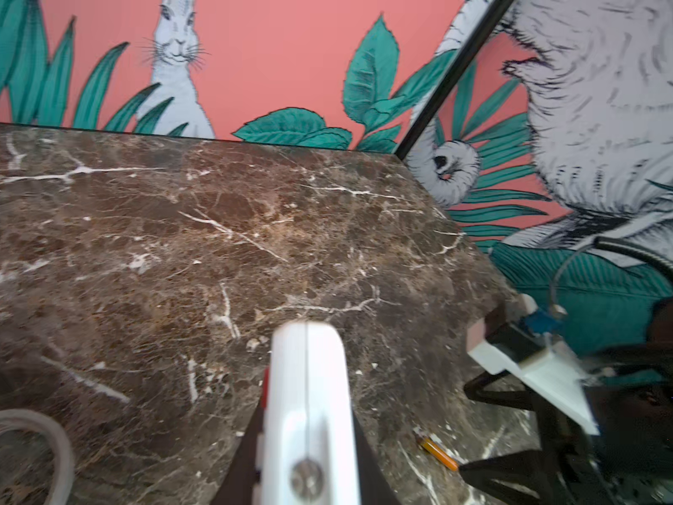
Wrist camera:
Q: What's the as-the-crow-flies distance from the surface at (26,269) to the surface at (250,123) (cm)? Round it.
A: roughly 44 cm
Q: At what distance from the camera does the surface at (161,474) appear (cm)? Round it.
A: roughly 22 cm
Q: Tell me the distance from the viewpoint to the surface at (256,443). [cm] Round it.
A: roughly 7 cm
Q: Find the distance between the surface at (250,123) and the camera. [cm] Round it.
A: roughly 57 cm
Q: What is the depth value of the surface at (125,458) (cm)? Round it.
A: roughly 21 cm
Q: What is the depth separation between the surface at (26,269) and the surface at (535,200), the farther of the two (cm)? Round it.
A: roughly 46 cm
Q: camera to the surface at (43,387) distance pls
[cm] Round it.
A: roughly 21 cm
